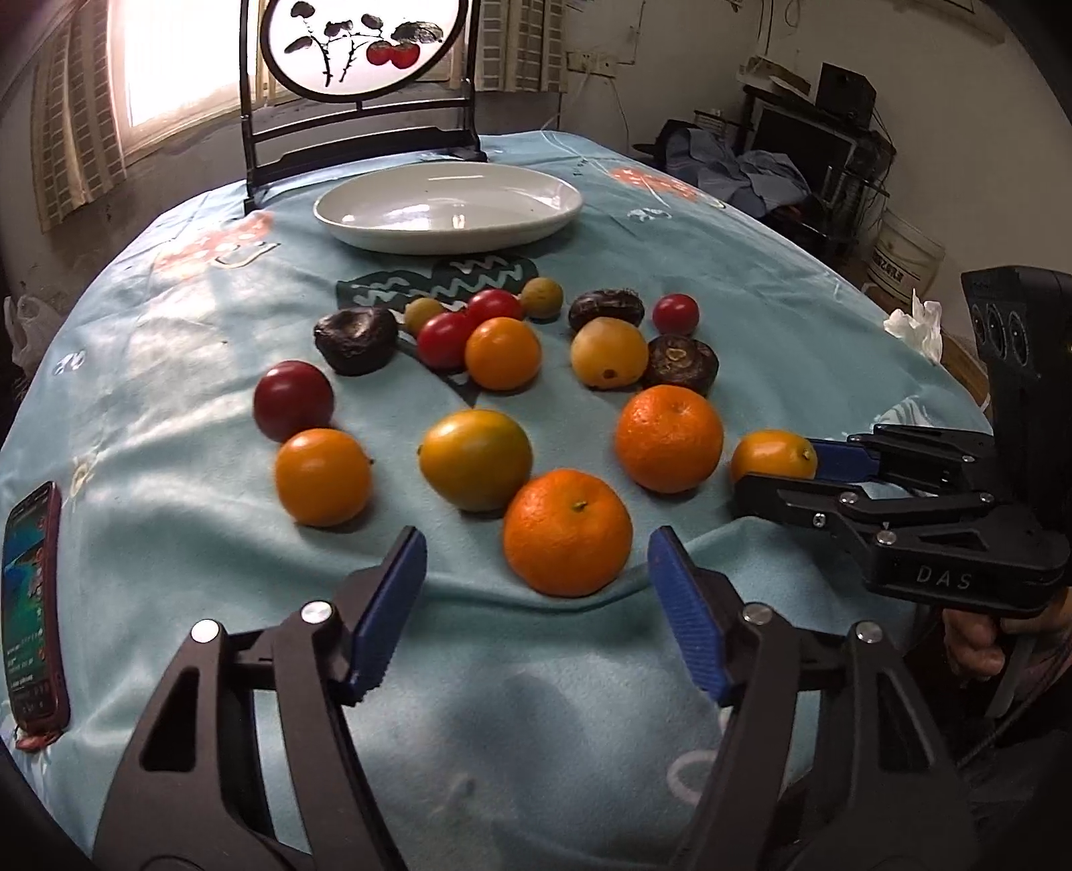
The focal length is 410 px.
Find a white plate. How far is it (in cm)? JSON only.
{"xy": [444, 207], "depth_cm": 37.8}
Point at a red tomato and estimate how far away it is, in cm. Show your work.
Pixel: (441, 343)
Endpoints: (435, 369), (451, 311)
Size in pixels = sqrt((451 - 435)^2 + (369 - 311)^2) = 60 px
Physical size: about 3.1 cm
Depth = focal length * physical size / size in pixels = 410 * 3.1 / 60 = 21.2 cm
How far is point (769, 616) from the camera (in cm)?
6.7
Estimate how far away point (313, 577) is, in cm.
12.5
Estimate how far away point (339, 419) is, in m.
0.18
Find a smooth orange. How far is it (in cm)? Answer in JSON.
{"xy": [567, 527], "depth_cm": 12.3}
